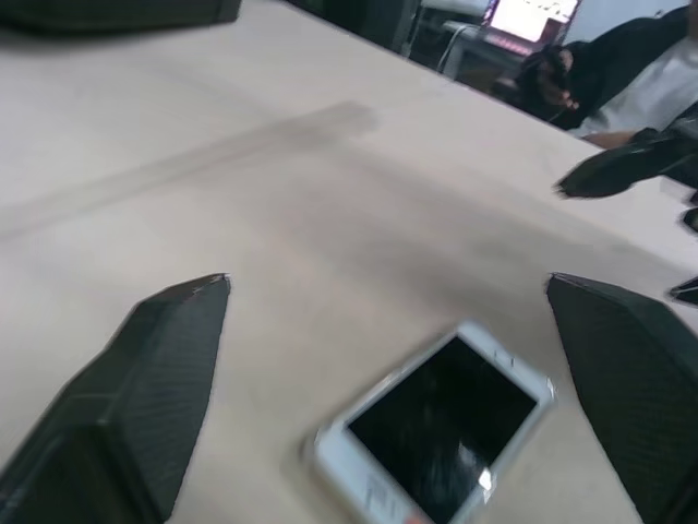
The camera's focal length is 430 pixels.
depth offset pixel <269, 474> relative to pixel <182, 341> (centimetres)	8
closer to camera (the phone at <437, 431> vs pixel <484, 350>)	phone at <437, 431>
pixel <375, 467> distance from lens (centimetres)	16
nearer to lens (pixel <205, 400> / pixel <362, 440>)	pixel <205, 400>
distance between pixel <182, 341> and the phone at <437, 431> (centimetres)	13
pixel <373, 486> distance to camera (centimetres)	15
